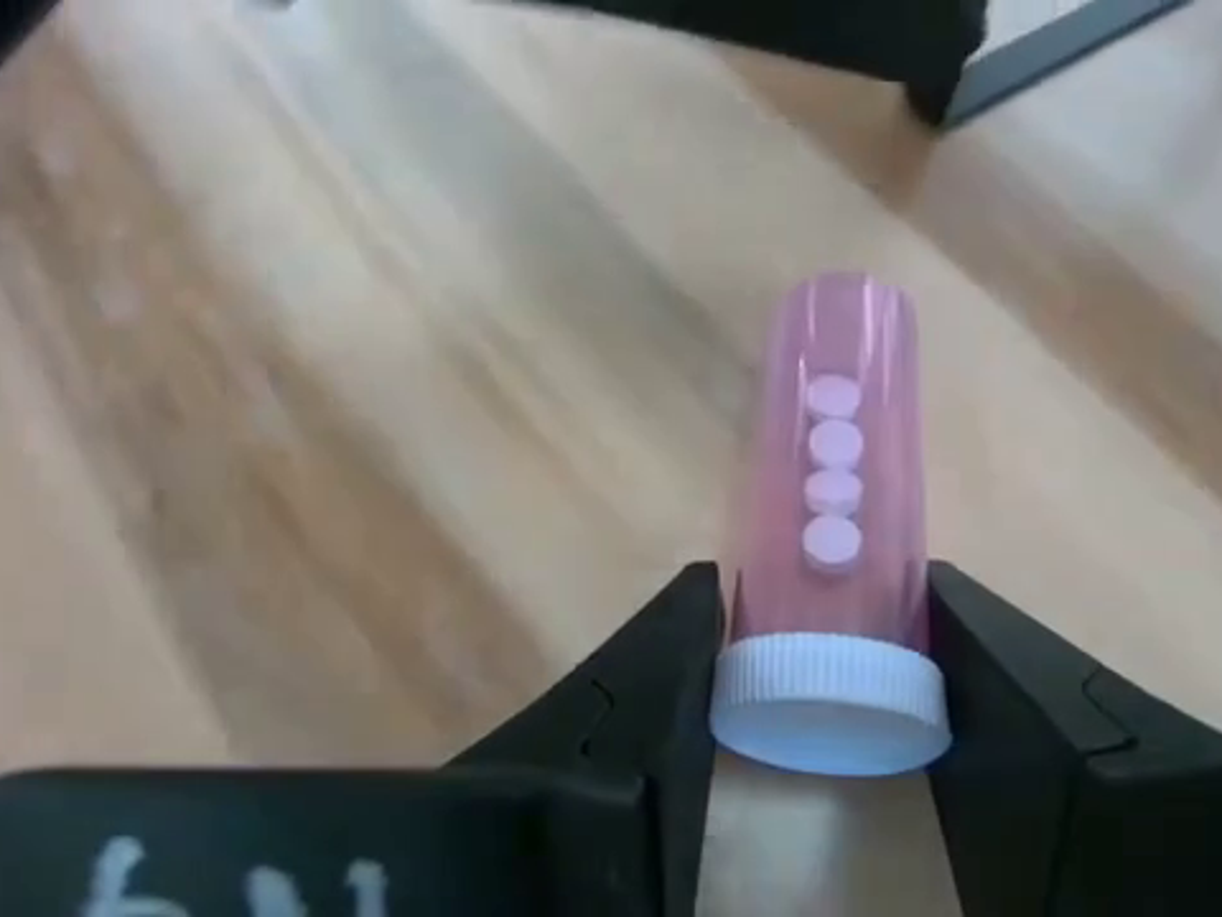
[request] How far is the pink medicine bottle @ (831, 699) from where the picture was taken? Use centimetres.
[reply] approx. 8.2 centimetres
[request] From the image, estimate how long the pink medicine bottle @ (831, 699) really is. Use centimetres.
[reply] approx. 6.4 centimetres
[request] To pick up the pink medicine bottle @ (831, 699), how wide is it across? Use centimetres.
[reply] approx. 2.3 centimetres
